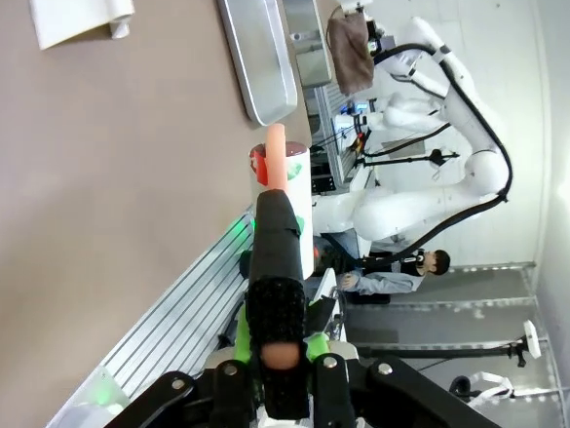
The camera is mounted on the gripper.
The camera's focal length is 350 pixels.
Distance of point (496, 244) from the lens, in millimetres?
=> 3944
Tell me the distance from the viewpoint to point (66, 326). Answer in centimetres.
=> 31.9
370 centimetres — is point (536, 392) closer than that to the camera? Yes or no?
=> Yes.
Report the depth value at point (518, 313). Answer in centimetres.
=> 322.0
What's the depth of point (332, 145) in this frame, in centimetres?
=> 216.4
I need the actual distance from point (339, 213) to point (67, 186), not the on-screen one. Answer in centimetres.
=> 77.7
